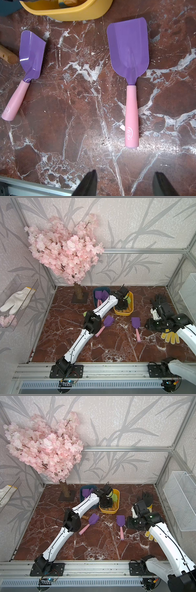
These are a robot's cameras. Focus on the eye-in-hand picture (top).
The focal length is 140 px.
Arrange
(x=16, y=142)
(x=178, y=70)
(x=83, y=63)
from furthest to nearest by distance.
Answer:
(x=16, y=142), (x=83, y=63), (x=178, y=70)

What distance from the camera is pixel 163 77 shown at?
223 millimetres

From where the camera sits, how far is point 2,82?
0.410 meters

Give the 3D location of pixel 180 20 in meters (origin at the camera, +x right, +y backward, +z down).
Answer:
(0.133, -0.201, -0.117)

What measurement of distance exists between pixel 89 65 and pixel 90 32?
2.31 inches

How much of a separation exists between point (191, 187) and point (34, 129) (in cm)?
36.3

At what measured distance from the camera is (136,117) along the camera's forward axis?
0.762 ft

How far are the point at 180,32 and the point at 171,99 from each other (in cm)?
10.4

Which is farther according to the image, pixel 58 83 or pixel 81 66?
pixel 58 83

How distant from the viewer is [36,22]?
13.26 inches

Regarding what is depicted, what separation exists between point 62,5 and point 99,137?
250mm

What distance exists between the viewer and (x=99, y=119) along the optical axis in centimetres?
29.0

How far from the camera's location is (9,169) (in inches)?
17.36

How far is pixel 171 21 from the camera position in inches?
8.17

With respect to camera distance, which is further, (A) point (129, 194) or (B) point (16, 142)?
(B) point (16, 142)

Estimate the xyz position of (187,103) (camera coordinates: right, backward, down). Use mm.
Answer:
(151, -208, 9)

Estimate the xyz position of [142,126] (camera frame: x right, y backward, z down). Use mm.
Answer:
(85, -249, 52)

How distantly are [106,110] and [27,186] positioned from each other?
1.036ft

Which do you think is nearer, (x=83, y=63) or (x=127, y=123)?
(x=127, y=123)

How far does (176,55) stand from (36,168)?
41.3 cm

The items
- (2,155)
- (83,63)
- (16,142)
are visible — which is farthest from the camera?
(2,155)

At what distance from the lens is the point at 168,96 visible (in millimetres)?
221

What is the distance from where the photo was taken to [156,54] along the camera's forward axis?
225mm
